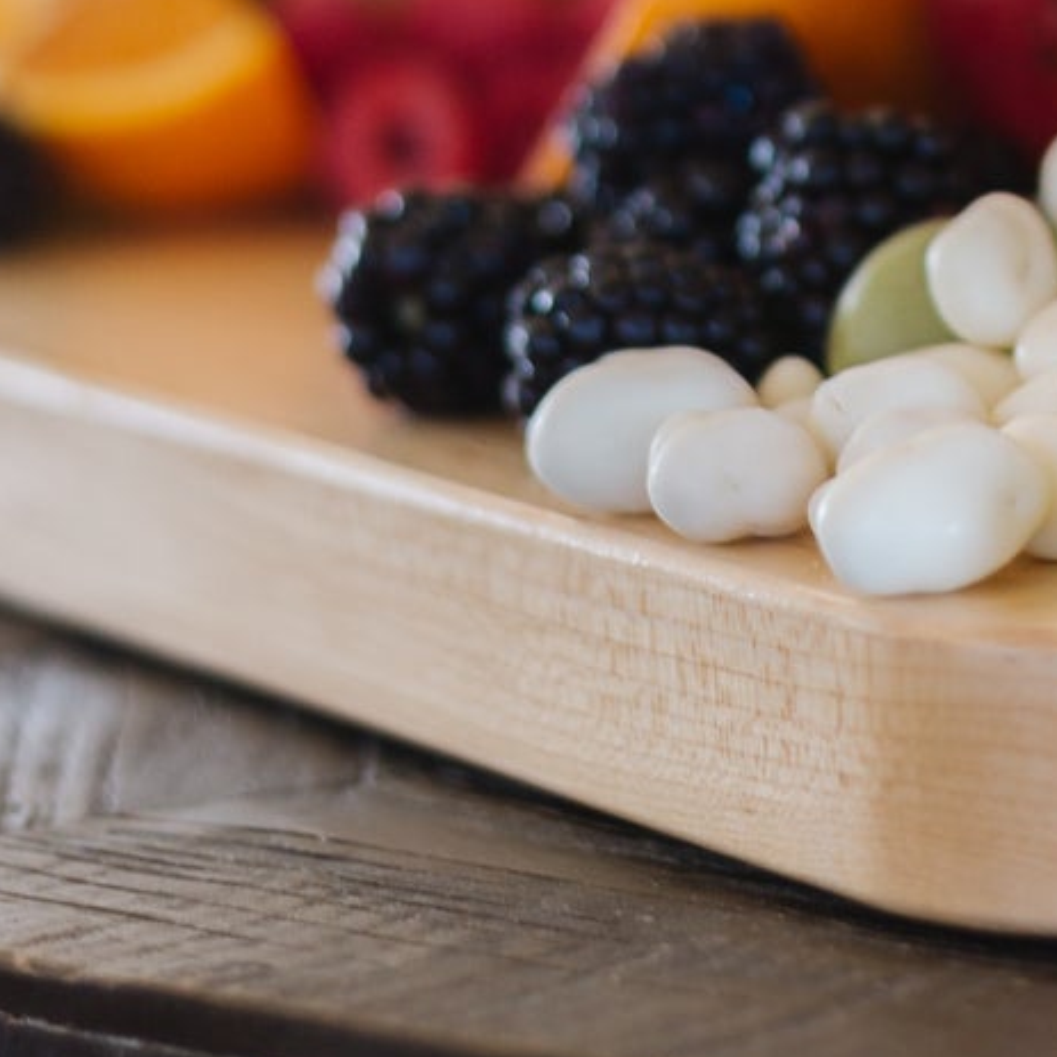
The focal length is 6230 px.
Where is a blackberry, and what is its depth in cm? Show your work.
Position in the image: (850, 202)
Edges: (747, 268), (975, 131)
Apparent size = √((975 − 747)² + (268 − 131)²) = 266 px
Real size ≈ 2.4 cm
Depth = focal length × real size / apparent size = 6230 × 2.4 / 266 = 56.2 cm
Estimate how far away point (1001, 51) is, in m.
0.597
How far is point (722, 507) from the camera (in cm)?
52.0
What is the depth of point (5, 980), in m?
0.495
